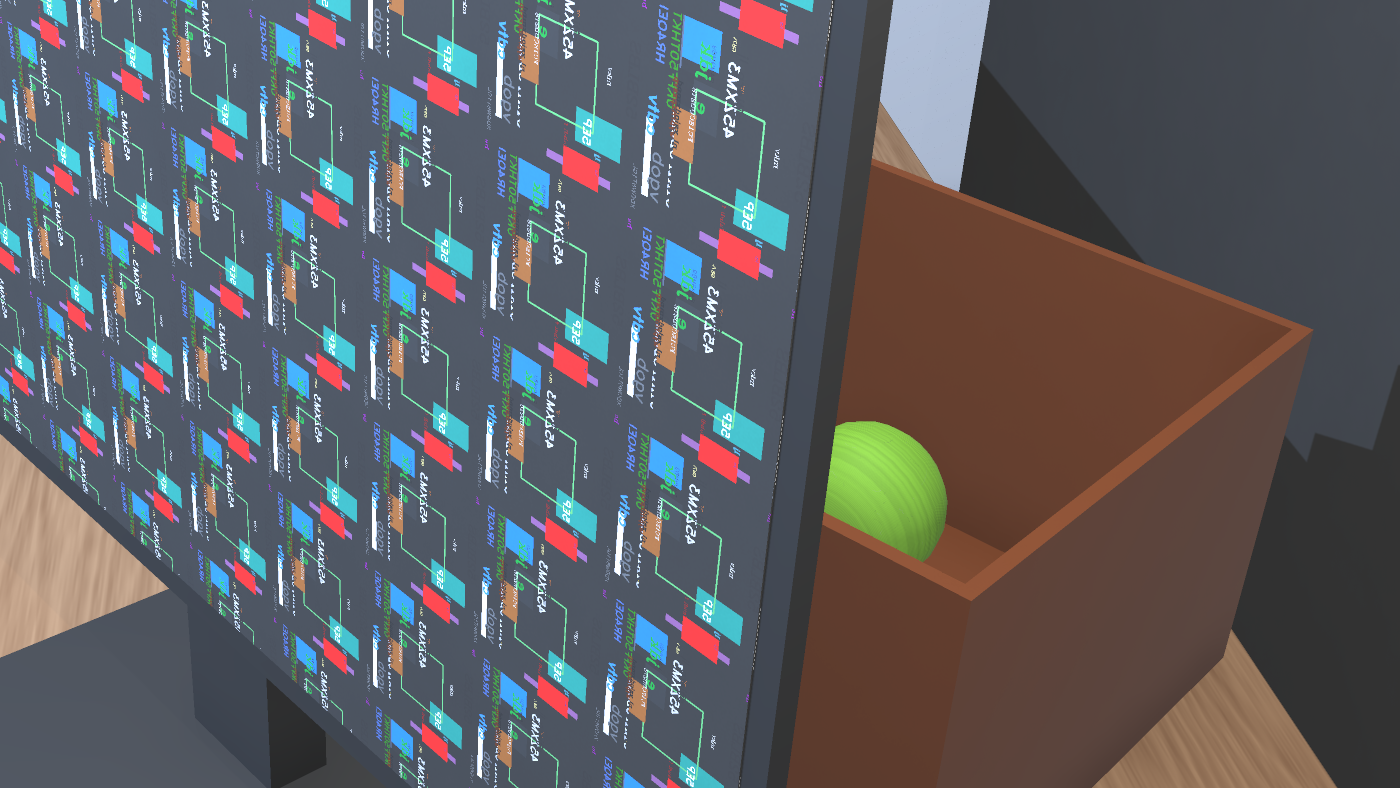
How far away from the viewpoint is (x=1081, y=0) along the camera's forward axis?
167.1cm

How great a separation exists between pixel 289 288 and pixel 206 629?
7.99 inches

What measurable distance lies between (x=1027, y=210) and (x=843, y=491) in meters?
1.04

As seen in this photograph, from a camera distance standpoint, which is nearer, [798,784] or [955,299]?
[798,784]

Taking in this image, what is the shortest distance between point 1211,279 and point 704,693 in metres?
1.03

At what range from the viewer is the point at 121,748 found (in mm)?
761

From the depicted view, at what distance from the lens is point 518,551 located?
545 mm

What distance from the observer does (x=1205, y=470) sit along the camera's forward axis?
2.480 ft

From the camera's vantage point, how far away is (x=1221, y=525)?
2.629 ft

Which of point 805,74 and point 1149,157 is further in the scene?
point 1149,157

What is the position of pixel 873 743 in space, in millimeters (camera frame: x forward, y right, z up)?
(670, 60, -120)

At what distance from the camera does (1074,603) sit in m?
0.70

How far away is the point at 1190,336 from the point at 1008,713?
8.68 inches

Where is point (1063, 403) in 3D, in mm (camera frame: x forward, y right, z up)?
(882, 164, -4)

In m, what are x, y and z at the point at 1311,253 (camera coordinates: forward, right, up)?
(1.302, 0.408, 0.094)

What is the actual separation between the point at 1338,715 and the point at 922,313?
54.6cm

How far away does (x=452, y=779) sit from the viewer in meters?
0.61

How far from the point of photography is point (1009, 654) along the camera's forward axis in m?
0.66

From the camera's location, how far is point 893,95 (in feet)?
11.23

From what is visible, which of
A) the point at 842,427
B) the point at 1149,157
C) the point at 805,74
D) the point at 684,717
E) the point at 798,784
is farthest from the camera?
the point at 1149,157

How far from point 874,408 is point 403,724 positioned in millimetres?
388

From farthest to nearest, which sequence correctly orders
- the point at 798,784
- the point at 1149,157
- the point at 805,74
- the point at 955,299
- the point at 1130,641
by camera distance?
the point at 1149,157
the point at 955,299
the point at 1130,641
the point at 798,784
the point at 805,74
